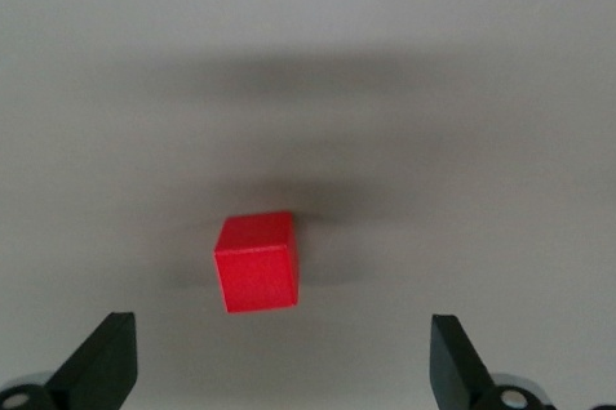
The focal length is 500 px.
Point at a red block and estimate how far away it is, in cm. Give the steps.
Location: (256, 254)
Edges: (252, 216), (261, 309)
Apparent size = sqrt((261 - 252)**2 + (309 - 216)**2) = 93 px
Physical size ~ 6.4 cm
Depth = focal length * physical size / apparent size = 500 * 6.4 / 93 = 34.4 cm
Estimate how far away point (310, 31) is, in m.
0.325
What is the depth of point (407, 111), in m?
0.343
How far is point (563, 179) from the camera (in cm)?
36.1
